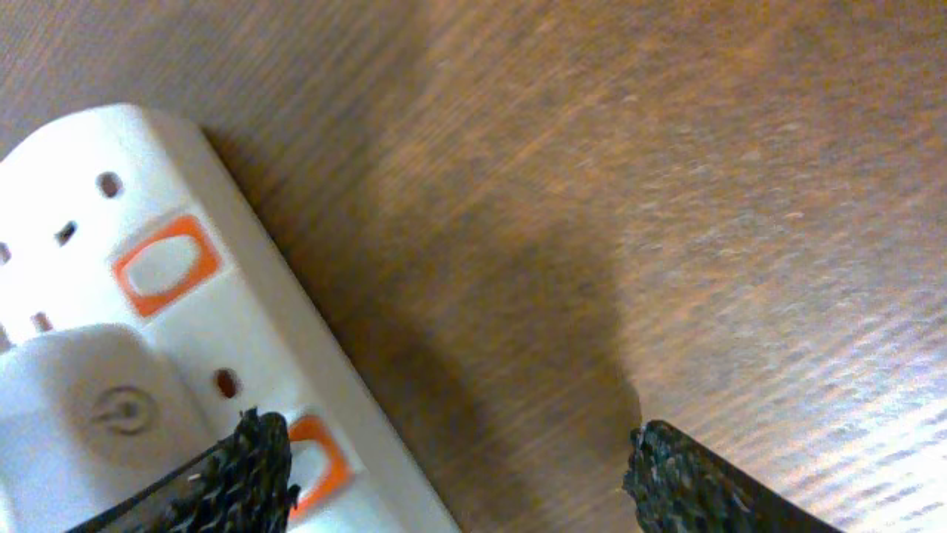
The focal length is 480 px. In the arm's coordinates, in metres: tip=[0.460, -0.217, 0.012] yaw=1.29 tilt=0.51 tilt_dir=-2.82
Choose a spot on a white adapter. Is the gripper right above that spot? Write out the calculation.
White adapter: at (82, 391)
Going straight down, the gripper lands at: (495, 409)
Error right in the image ≈ -0.063 m
Error up in the image ≈ 0.011 m
Image right, in the arm's axes = (cos(yaw), sin(yaw)) = (cos(1.29), sin(1.29)) = (0.277, 0.961)
Image up, in the arm's axes = (-sin(yaw), cos(yaw)) = (-0.961, 0.277)
Move = error right * image right + error up * image up = -0.063 * (0.277, 0.961) + 0.011 * (-0.961, 0.277) = (-0.028, -0.057) m
Goal = tip + move = (0.460, -0.217) + (-0.028, -0.057) = (0.432, -0.274) m
Distance to move = sqrt((-0.028)^2 + (-0.057)^2) = 0.064 m
Lined up (within 0.02 m)? 0.064 >= 0.02, so no
